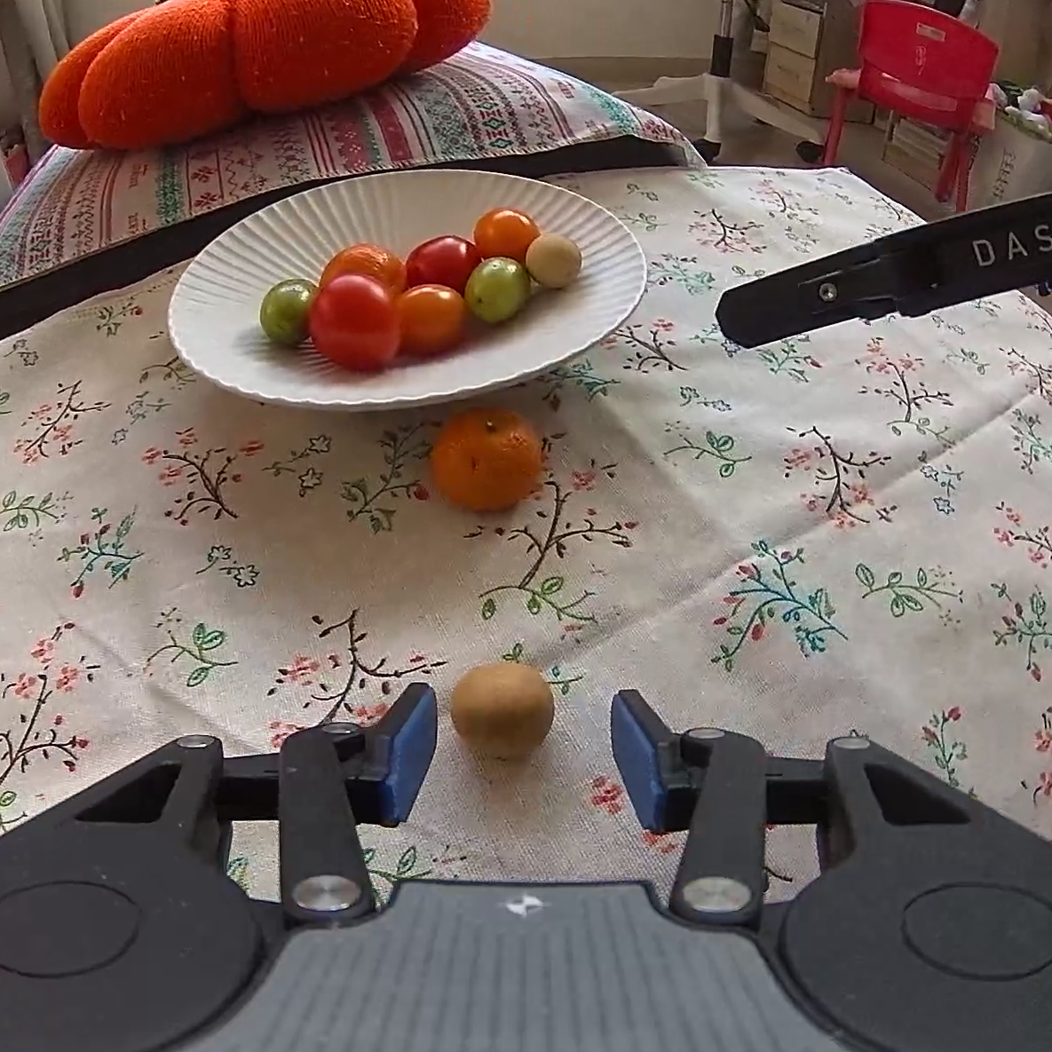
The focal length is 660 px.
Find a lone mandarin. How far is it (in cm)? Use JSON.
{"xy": [487, 459], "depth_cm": 21.5}
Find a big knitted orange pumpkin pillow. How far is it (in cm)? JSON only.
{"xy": [259, 40], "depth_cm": 28.7}
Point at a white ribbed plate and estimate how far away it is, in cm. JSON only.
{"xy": [588, 333], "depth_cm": 24.2}
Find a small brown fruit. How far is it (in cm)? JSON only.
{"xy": [503, 710], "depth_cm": 15.9}
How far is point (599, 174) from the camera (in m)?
0.411
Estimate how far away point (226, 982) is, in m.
0.045
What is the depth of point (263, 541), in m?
0.225
